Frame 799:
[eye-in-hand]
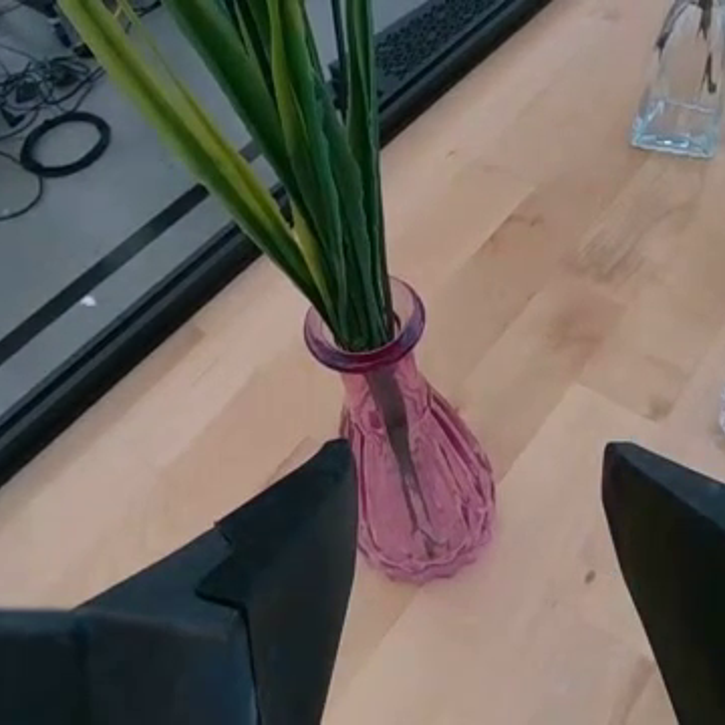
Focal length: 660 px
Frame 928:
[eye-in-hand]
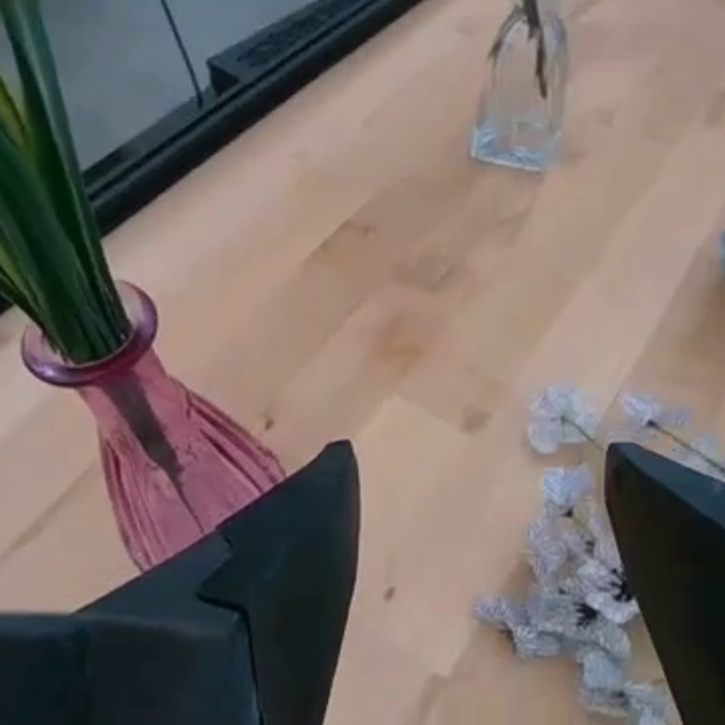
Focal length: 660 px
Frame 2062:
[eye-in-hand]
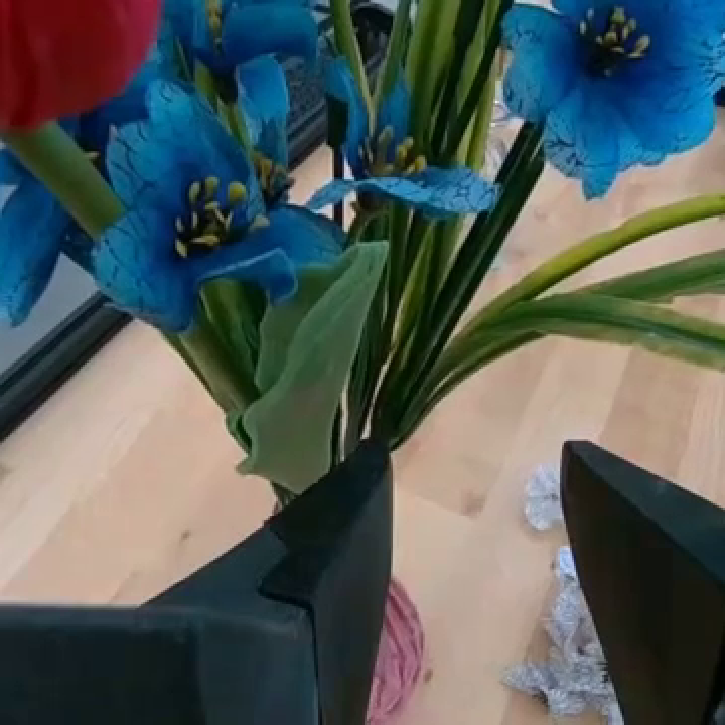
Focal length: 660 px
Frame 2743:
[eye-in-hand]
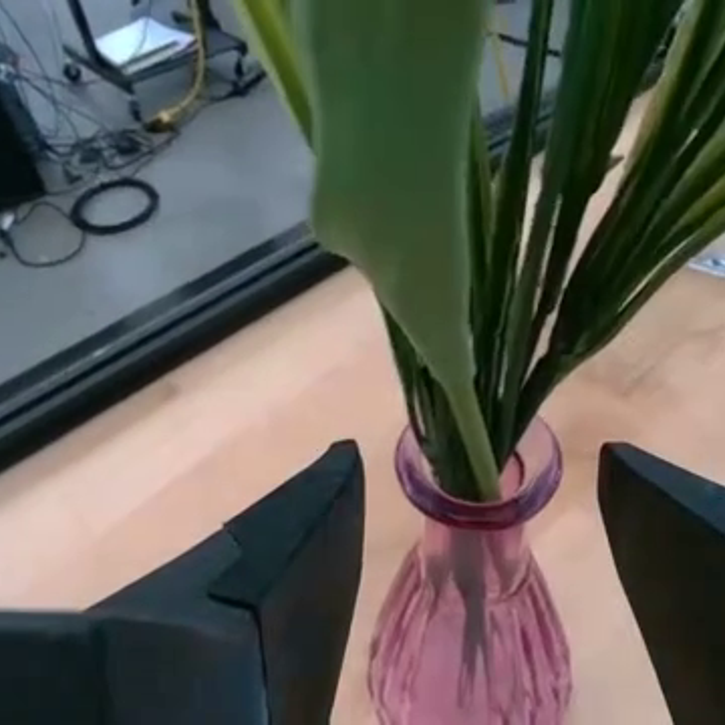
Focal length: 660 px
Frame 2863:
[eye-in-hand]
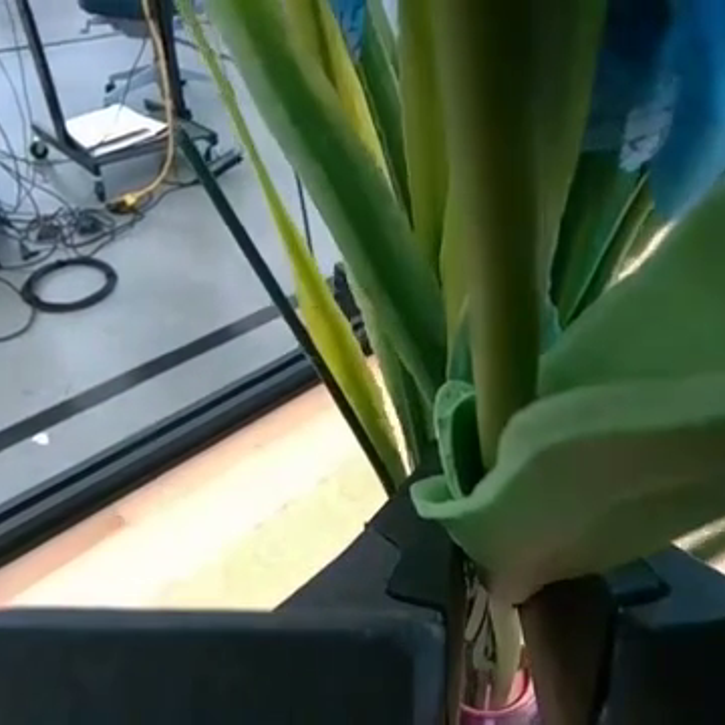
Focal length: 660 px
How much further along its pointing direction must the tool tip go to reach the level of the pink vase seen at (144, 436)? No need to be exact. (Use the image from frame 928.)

approximately 8 centimeters

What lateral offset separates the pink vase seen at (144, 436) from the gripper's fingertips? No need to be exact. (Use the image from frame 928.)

left by 9 centimeters

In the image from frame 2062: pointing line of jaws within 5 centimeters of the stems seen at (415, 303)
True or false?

true

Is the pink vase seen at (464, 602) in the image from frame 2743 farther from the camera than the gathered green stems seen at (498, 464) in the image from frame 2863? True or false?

true

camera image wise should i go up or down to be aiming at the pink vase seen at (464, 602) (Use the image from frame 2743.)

down

